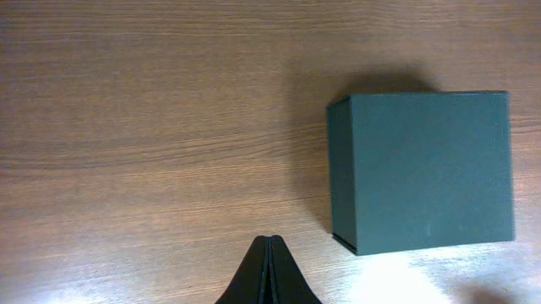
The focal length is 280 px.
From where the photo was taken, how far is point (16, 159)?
1.099ft

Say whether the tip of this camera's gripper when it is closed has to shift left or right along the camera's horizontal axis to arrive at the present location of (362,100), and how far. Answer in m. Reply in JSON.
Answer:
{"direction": "right", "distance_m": 0.103}

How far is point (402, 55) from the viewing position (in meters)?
0.404

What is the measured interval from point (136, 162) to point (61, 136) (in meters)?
0.097

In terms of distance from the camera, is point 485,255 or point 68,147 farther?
point 485,255

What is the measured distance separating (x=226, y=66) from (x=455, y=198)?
329 mm

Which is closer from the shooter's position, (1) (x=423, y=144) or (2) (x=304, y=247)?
(1) (x=423, y=144)

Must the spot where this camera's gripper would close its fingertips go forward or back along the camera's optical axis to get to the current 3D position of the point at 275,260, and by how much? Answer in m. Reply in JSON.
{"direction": "back", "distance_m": 0.022}

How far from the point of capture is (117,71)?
1.154ft

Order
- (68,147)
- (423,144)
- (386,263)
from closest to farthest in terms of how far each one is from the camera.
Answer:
(423,144) < (68,147) < (386,263)

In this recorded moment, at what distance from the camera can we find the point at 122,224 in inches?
13.81

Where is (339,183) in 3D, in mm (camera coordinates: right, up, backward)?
(87, -40, -351)

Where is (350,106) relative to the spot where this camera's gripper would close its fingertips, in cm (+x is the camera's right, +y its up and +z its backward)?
(9.0, 8.5, -21.4)

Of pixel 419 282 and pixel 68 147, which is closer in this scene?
pixel 68 147

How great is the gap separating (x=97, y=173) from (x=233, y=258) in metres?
0.208

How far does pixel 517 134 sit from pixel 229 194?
45.6 centimetres

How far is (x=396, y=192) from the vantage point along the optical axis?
0.312 meters

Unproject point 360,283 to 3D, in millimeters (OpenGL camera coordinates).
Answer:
(128, -188, -392)

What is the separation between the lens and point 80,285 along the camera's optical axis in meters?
0.344

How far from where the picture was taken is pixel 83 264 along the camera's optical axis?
1.130 ft

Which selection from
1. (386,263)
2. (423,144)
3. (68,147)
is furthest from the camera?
(386,263)

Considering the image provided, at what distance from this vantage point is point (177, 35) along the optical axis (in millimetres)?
362

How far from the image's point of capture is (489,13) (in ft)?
1.391

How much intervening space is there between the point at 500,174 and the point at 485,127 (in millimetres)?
59

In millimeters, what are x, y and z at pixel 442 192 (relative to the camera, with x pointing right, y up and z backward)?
(200, -46, -319)

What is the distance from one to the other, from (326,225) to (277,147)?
0.131 m

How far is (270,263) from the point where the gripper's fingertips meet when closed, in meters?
0.023
